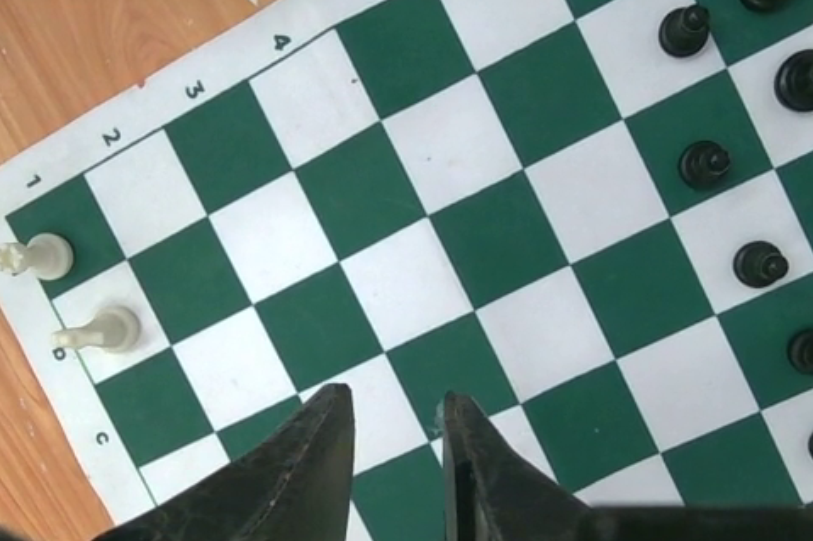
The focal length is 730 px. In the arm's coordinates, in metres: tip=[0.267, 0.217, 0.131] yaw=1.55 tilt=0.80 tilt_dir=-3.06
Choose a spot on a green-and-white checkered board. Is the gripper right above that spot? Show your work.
Green-and-white checkered board: pixel (379, 209)
Spot straight below the gripper: (444, 339)
Error right in the picture ≈ -0.023 m
Error up in the picture ≈ 0.047 m
Picture right, in the arm's axes = (cos(yaw), sin(yaw)) = (cos(1.55), sin(1.55)) = (0.021, 1.000)
Picture up, in the arm's axes = (-sin(yaw), cos(yaw)) = (-1.000, 0.021)
Move = error right × picture right + error up × picture up = -0.023 × (0.021, 1.000) + 0.047 × (-1.000, 0.021) = (-0.047, -0.022) m
Target = tip + move = (0.267, 0.217) + (-0.047, -0.022) = (0.220, 0.195) m
Distance to move = √((-0.047)² + (-0.022)²) = 0.052 m
Lined up (within 0.02 m)? 0.052 ≥ 0.02, so no
